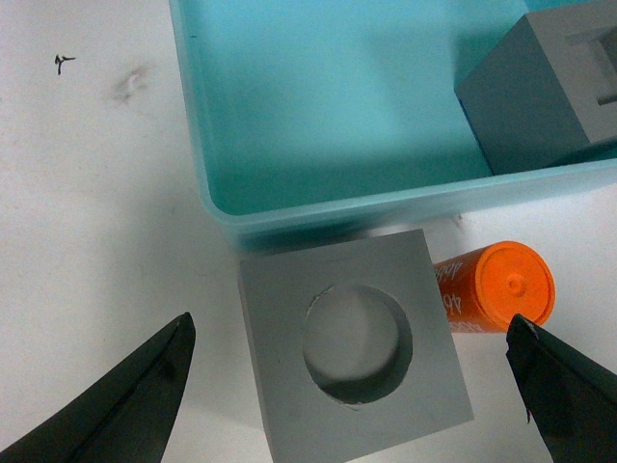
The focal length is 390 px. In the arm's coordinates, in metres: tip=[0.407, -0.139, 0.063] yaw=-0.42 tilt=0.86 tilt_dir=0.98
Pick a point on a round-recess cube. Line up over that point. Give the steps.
Round-recess cube: pixel (356, 345)
Spot straight below the gripper: (297, 335)
Offset right in the picture ≈ 0.027 m
Offset up in the picture ≈ -0.004 m
Picture right, in the arm's axes = (cos(yaw), sin(yaw)) = (cos(-0.42), sin(-0.42)) = (0.913, -0.408)
Picture up, in the arm's axes = (-sin(yaw), cos(yaw)) = (0.408, 0.913)
Move = offset right · picture right + offset up · picture up = 0.027 · (0.913, -0.408) + (-0.004) · (0.408, 0.913) = (0.023, -0.015) m
Target = tip + move = (0.407, -0.139) + (0.023, -0.015) = (0.430, -0.154) m
Distance to move = √(0.023² + (-0.015)²) = 0.027 m
Lined up before moving (within 0.02 m)? 0.027 ≥ 0.02, so no
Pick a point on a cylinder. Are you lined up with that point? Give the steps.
Cylinder: pixel (496, 290)
Spot straight below the gripper: (297, 335)
Offset right in the picture ≈ 0.097 m
Offset up in the picture ≈ 0.023 m
Picture right, in the arm's axes = (cos(yaw), sin(yaw)) = (cos(-0.42), sin(-0.42)) = (0.913, -0.408)
Picture up, in the arm's axes = (-sin(yaw), cos(yaw)) = (0.408, 0.913)
Move = offset right · picture right + offset up · picture up = 0.097 · (0.913, -0.408) + 0.023 · (0.408, 0.913) = (0.098, -0.019) m
Target = tip + move = (0.407, -0.139) + (0.098, -0.019) = (0.505, -0.158) m
Distance to move = √(0.098² + (-0.019)²) = 0.100 m
Lined up (within 0.02 m)? 0.100 ≥ 0.02, so no
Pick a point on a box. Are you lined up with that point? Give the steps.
Box: pixel (328, 116)
Spot straight below the gripper: (297, 335)
Offset right in the picture ≈ 0.031 m
Offset up in the picture ≈ 0.158 m
Picture right, in the arm's axes = (cos(yaw), sin(yaw)) = (cos(-0.42), sin(-0.42)) = (0.913, -0.408)
Picture up, in the arm's axes = (-sin(yaw), cos(yaw)) = (0.408, 0.913)
Move = offset right · picture right + offset up · picture up = 0.031 · (0.913, -0.408) + 0.158 · (0.408, 0.913) = (0.093, 0.132) m
Target = tip + move = (0.407, -0.139) + (0.093, 0.132) = (0.500, -0.007) m
Distance to move = √(0.093² + 0.132²) = 0.161 m
Lined up (within 0.02 m)? 0.161 ≥ 0.02, so no
